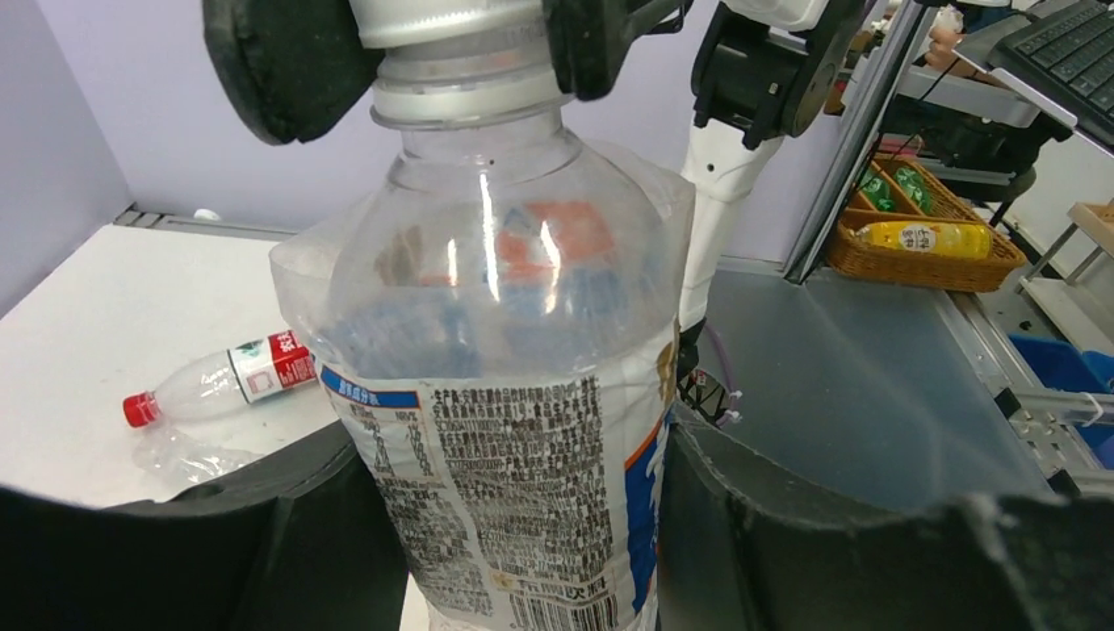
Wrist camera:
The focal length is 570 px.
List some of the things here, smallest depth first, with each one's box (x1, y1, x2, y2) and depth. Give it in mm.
- black keyboard: [988, 0, 1114, 149], 507 mm
- clear plastic bag: [133, 422, 263, 486], 570 mm
- plastic bottle with red cap: [123, 330, 315, 429], 600 mm
- yellow bottle: [855, 221, 992, 259], 849 mm
- brown wicker basket: [826, 158, 1026, 293], 852 mm

